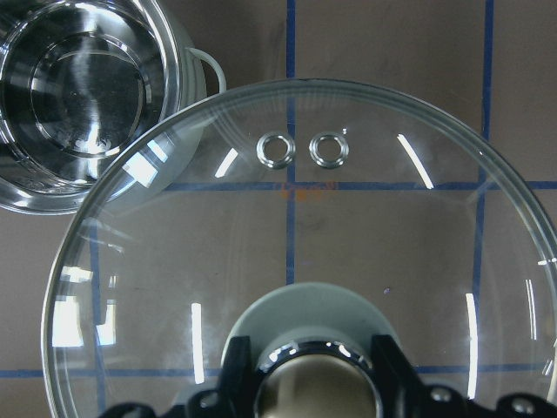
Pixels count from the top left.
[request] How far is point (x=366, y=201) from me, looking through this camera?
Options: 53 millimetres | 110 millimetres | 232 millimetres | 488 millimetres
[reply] 488 millimetres
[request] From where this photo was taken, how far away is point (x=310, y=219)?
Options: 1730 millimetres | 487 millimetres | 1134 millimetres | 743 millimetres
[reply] 487 millimetres
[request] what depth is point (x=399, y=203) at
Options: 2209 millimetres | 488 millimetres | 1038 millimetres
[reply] 488 millimetres
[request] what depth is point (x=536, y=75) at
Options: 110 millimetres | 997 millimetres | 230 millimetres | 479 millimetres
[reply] 479 millimetres
